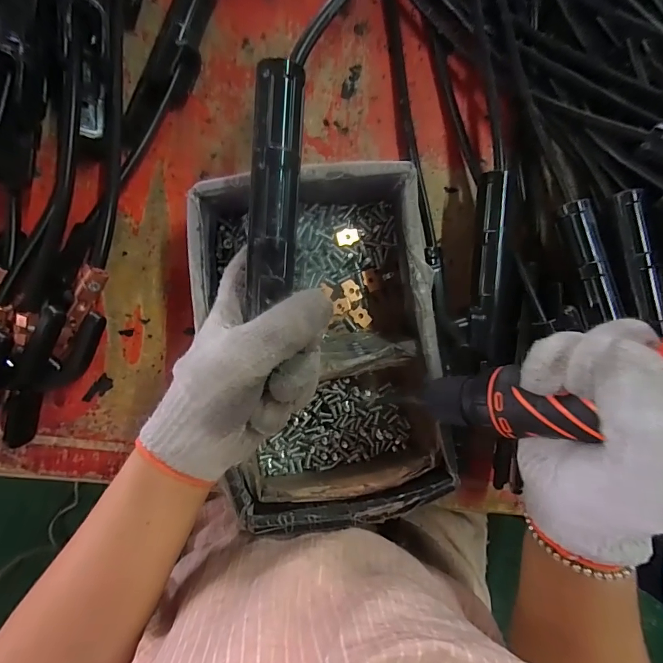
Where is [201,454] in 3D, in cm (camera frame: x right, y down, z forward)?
(-7.6, 7.1, 23.0)

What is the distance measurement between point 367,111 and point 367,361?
22.7 centimetres

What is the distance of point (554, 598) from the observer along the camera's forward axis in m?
0.234

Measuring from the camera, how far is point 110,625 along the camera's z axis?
222mm

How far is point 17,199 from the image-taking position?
28.4 cm

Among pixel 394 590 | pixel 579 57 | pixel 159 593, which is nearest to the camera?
pixel 394 590

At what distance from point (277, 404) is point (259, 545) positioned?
10.6 centimetres

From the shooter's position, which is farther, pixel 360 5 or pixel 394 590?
pixel 360 5

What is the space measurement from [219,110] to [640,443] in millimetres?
363

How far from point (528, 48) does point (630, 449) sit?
36.6 centimetres

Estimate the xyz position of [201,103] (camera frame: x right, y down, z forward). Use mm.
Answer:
(-109, -191, 333)

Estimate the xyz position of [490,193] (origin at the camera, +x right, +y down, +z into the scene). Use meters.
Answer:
(0.132, -0.114, 0.328)

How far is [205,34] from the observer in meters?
0.329

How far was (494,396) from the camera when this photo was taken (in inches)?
8.33

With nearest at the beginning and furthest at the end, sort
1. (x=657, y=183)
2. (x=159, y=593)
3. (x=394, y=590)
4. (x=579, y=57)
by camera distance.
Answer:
(x=394, y=590)
(x=159, y=593)
(x=657, y=183)
(x=579, y=57)

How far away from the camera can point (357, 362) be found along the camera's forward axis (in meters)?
0.306

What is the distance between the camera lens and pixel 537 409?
0.633ft

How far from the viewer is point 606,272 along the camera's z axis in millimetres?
300

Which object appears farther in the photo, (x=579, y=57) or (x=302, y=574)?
(x=579, y=57)

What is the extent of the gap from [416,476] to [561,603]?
0.363ft

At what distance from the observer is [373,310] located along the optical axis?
0.351 m

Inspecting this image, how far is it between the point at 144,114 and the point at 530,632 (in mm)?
453

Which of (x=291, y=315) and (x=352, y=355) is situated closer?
(x=291, y=315)
